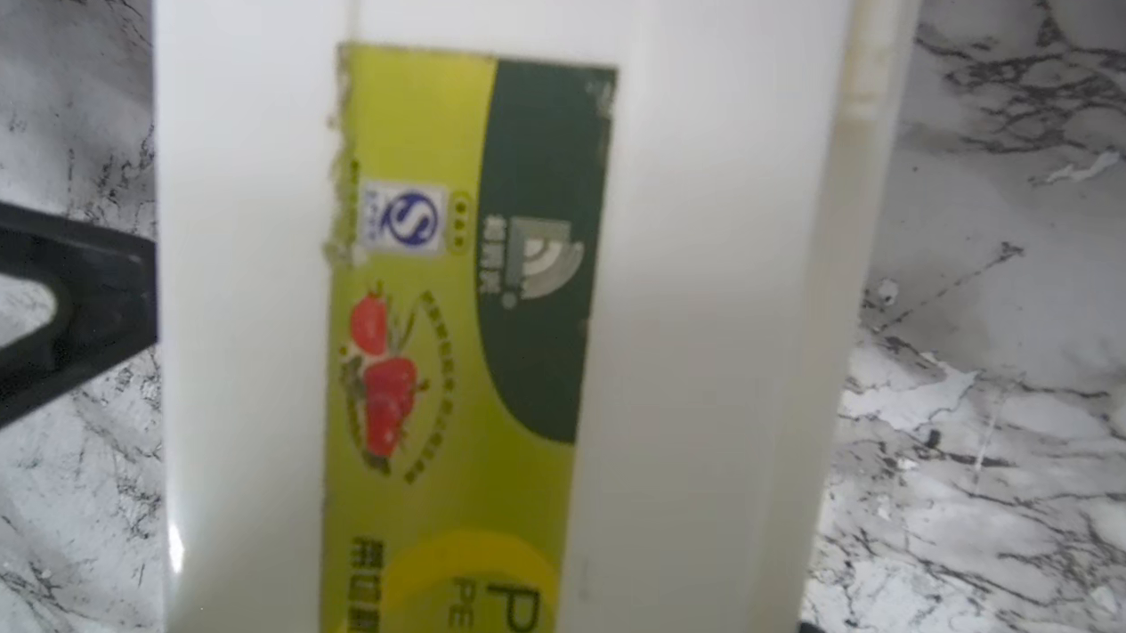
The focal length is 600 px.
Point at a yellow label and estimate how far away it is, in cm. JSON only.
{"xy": [473, 165], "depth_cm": 6.4}
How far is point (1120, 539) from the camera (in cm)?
13.8
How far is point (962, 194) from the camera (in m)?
0.138
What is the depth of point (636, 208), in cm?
6.4
